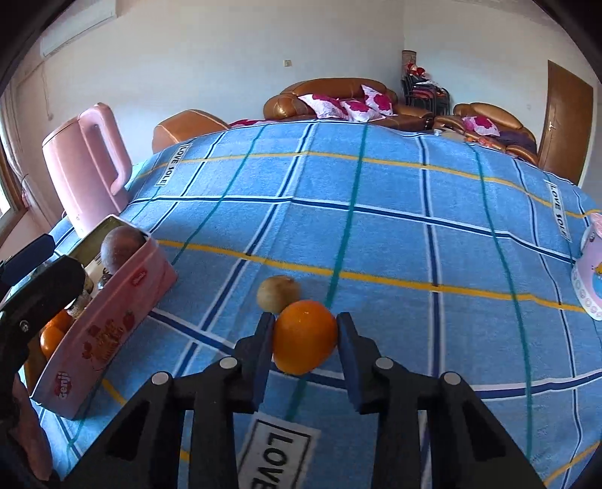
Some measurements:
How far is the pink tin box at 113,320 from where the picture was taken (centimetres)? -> 13.0 cm
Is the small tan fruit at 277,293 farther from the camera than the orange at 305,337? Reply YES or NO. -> YES
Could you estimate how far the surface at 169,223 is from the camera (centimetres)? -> 25.2 cm
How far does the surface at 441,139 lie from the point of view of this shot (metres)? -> 0.240 m
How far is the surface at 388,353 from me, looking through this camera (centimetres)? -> 12.5 cm
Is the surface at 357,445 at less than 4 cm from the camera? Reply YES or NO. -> NO
